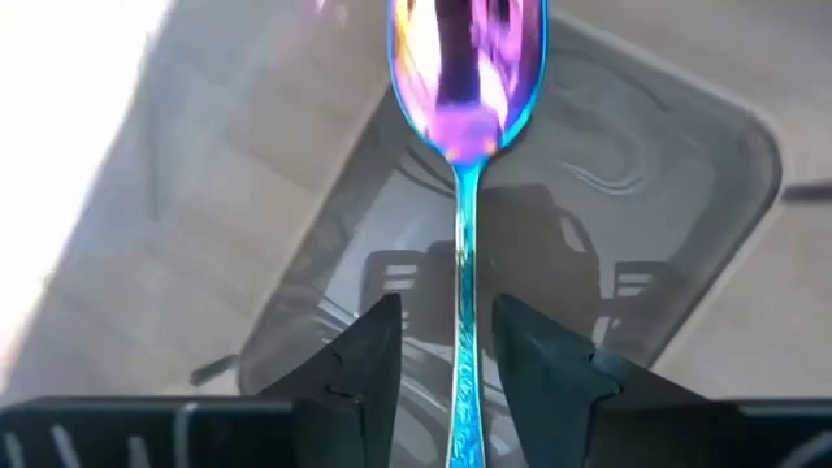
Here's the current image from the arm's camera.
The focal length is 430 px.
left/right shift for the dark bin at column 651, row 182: right 6 centimeters
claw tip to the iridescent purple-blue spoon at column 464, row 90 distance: 6 centimeters
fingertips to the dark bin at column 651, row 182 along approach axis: 3 centimeters
